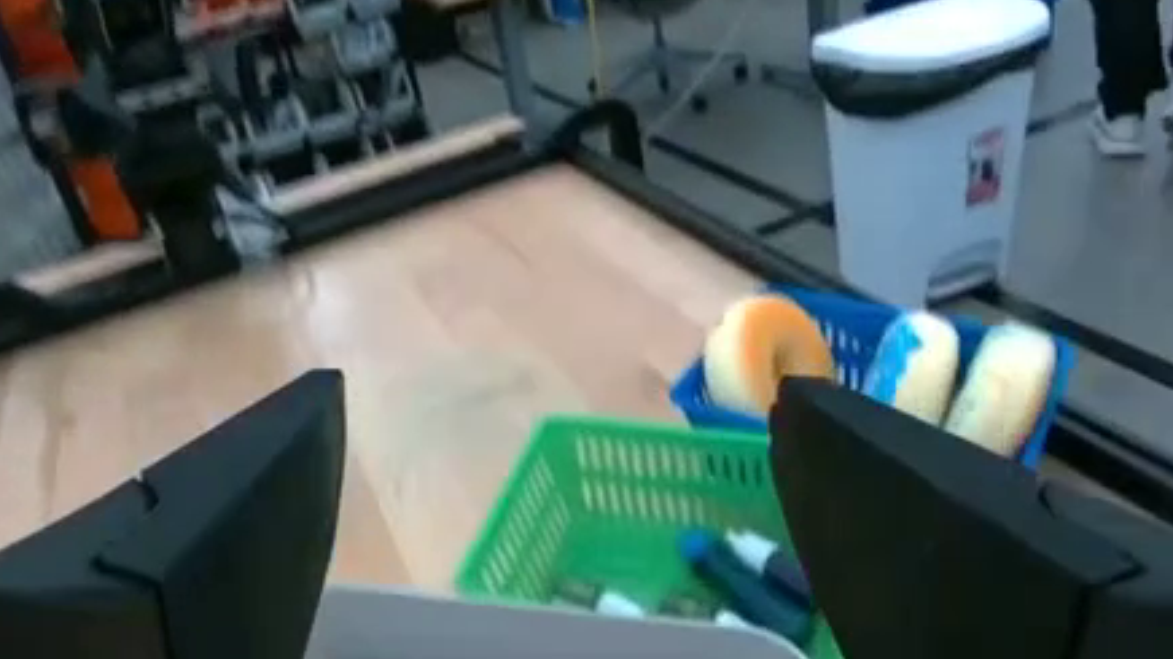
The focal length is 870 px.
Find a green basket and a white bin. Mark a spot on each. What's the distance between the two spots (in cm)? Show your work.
Green basket: pixel (617, 482), depth ≈ 41.8 cm
White bin: pixel (924, 71), depth ≈ 160.0 cm
Difference across the image ≈ 89.8 cm
Depth difference = 160.0 - 41.8 = 118.2 cm
Distance = sqrt(difference across the image^2 + depth difference^2) = sqrt(89.8^2 + 118.2^2) = 148.4 cm
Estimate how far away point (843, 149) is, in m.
1.838
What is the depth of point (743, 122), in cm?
315.4
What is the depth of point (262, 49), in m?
2.435
